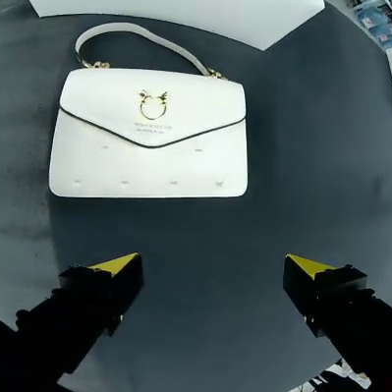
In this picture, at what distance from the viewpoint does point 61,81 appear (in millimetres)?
203

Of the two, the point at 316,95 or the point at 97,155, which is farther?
the point at 316,95

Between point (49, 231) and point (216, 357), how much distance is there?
1.190ft

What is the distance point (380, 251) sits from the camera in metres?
0.424

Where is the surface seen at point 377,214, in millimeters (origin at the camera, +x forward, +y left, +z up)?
(394, -478, -57)

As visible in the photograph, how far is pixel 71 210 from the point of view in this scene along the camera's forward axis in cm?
23.1

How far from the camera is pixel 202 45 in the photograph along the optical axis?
241 millimetres

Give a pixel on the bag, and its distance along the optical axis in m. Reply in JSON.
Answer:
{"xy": [147, 134], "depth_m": 0.184}

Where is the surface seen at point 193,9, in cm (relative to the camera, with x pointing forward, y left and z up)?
(18.2, 0.8, 23.2)

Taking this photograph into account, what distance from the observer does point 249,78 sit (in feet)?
0.871

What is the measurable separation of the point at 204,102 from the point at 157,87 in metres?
0.050

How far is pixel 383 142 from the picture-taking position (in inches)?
14.93

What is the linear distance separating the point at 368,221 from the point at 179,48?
1.789 feet

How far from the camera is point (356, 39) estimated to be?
329mm

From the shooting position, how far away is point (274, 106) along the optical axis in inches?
11.06

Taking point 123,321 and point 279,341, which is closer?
point 123,321

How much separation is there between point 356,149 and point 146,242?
17.44 inches

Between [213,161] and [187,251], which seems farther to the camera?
[187,251]
